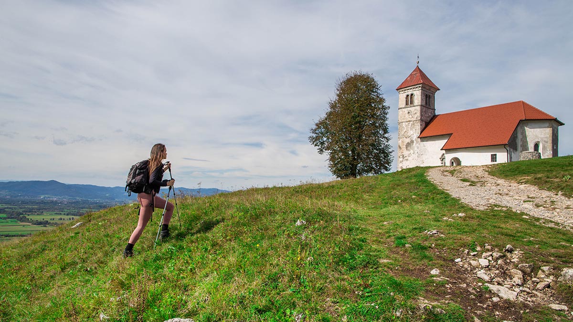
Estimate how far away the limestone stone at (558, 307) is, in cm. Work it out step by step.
Opposite edges: (548, 306), (567, 308)
Real span ~ 25.8 cm
Apparent span = sqrt((567 - 548)**2 + (308 - 306)**2) = 19 px
Focal length ~ 310 px
Distance from the camera = focal length * real span / apparent span = 310 * 25.8 / 19 = 420.9 cm
